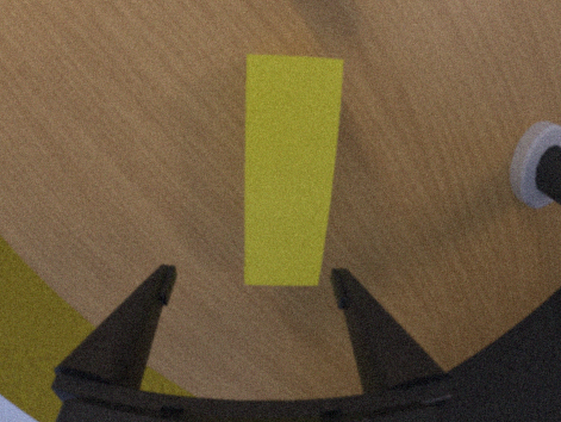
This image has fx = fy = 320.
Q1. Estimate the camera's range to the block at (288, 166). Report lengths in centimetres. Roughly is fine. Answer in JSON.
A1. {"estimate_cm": 18}

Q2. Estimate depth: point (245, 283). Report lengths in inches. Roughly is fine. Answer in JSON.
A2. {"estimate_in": 8}

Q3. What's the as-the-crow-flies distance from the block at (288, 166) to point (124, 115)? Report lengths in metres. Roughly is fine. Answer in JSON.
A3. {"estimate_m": 0.14}

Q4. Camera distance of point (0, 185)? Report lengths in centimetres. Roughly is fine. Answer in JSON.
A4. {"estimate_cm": 24}

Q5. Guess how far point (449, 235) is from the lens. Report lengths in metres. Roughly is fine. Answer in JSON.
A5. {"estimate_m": 0.29}

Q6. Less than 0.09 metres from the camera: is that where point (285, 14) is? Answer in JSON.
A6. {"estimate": false}

